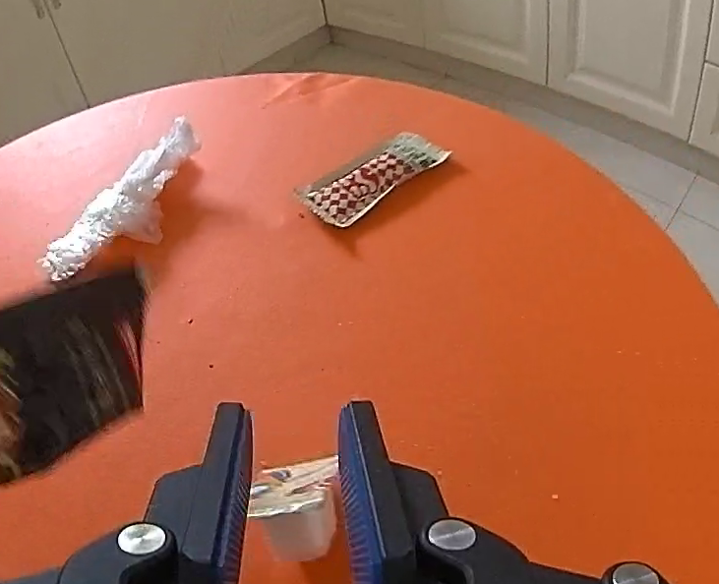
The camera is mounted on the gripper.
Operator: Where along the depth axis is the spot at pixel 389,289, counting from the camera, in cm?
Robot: Approximately 27.3 cm.
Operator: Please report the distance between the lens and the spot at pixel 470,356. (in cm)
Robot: Approximately 24.5 cm.
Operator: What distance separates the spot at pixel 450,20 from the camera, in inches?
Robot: Approximately 63.7 in.
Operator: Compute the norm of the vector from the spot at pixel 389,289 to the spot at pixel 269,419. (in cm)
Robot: Approximately 8.1 cm.
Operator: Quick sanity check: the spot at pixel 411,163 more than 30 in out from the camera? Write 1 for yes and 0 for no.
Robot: 0
